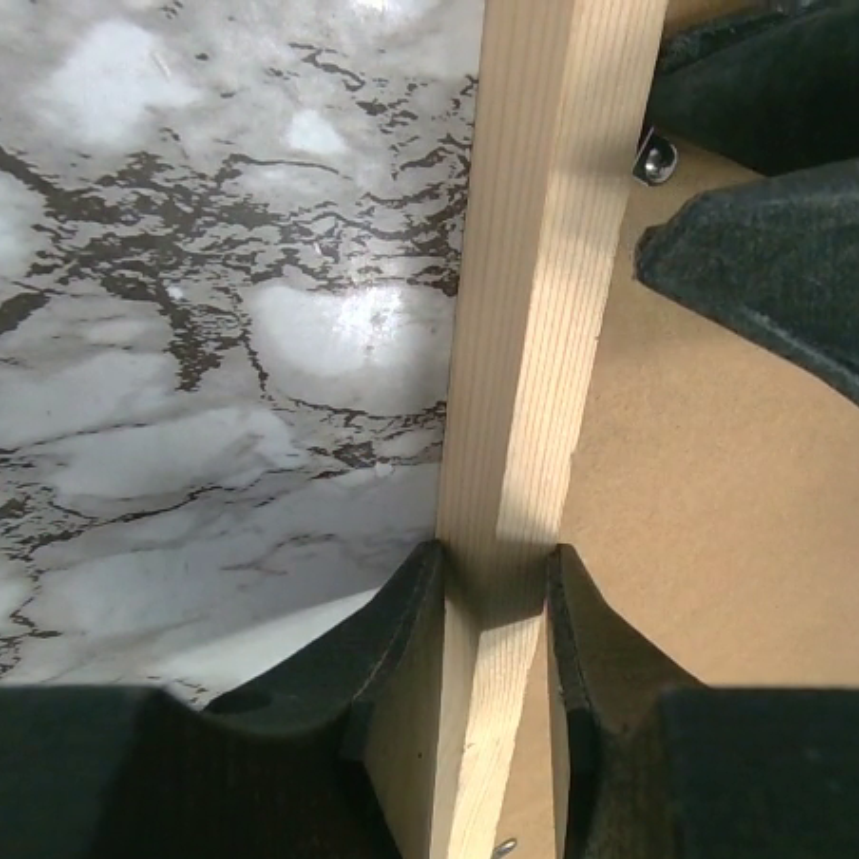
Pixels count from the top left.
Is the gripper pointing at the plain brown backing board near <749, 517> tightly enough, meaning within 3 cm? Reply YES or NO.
NO
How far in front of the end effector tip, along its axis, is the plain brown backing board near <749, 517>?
37 mm
